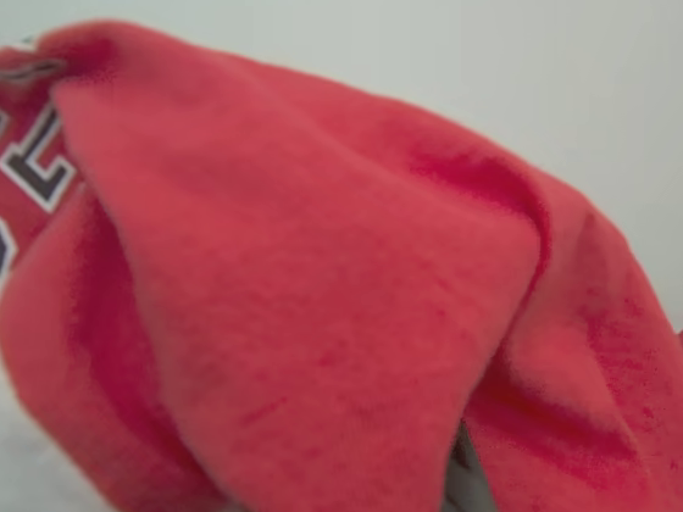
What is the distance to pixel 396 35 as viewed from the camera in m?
0.648

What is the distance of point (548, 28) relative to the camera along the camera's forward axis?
25.57 inches

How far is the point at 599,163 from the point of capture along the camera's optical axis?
686 millimetres

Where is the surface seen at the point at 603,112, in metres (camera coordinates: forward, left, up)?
(0.673, -0.295, 0.164)

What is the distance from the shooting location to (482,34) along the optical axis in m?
0.650

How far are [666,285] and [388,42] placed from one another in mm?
452

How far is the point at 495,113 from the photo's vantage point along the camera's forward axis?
2.200ft

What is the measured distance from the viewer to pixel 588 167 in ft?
2.256

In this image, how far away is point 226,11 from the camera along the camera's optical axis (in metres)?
0.636

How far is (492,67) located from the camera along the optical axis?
2.159 feet

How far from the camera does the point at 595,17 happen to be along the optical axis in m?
0.647

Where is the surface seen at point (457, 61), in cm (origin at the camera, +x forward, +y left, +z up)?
(65.6, -12.4, 20.7)

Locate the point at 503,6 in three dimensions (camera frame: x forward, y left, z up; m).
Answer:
(0.643, -0.168, 0.260)
